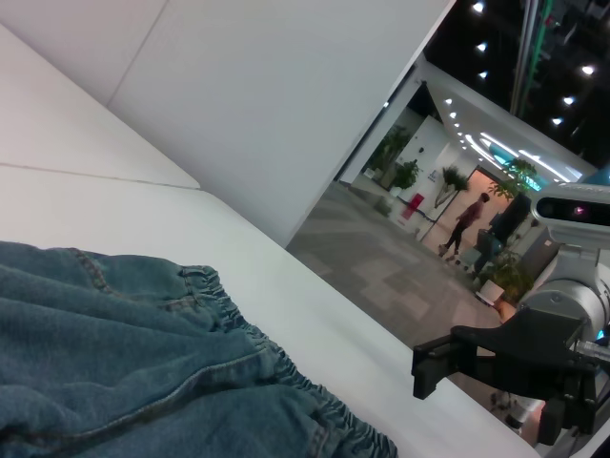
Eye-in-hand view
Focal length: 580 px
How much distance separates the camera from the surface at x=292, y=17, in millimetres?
About 893 mm.
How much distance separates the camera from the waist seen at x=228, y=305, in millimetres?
About 477 mm.
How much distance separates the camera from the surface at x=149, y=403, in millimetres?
About 310 mm.
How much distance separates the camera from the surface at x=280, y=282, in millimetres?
About 692 mm.
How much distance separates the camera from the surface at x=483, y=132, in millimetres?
About 5028 mm.
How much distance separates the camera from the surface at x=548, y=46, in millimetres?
About 4169 mm.
